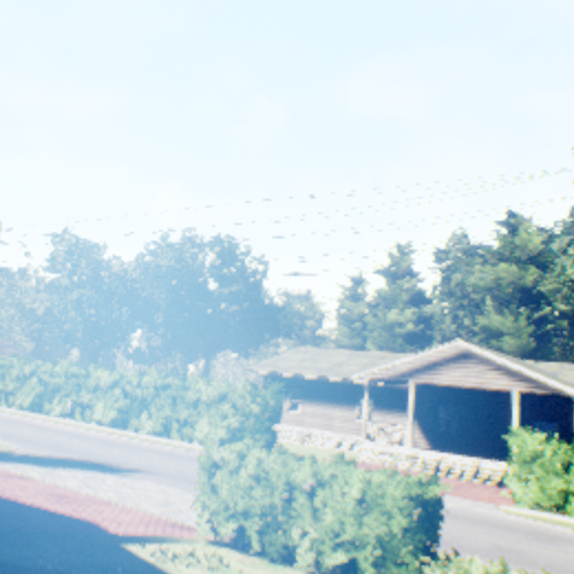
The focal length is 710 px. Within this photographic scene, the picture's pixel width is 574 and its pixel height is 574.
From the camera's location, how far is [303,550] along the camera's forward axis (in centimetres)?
1216

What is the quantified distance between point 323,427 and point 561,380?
14441mm

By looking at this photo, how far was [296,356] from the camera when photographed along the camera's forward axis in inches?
2076

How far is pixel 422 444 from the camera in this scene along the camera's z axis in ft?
146

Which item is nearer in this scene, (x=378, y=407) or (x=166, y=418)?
(x=166, y=418)

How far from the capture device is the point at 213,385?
3491cm

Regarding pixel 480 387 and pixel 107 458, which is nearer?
pixel 107 458

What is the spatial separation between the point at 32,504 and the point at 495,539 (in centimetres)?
1183

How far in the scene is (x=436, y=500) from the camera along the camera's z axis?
12.0 metres

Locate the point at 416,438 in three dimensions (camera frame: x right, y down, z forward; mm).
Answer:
(6931, 8787, 44672)

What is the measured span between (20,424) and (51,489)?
1838cm

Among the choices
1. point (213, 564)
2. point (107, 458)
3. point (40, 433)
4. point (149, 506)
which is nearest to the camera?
point (213, 564)

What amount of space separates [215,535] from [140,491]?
196 inches

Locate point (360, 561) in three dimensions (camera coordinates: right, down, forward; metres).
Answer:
(0.99, 4.22, 11.67)

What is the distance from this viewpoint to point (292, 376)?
49.6m

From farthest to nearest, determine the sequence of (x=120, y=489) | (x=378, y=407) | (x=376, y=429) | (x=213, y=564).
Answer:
(x=378, y=407), (x=376, y=429), (x=120, y=489), (x=213, y=564)

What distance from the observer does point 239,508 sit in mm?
12963

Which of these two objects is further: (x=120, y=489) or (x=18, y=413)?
(x=18, y=413)

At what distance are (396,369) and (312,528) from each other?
28852 mm

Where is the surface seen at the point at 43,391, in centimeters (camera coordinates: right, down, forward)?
(-1482, 647, 4103)

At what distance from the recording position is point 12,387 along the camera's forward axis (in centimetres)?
4317

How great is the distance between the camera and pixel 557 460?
27.0m

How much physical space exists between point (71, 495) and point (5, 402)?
103 ft
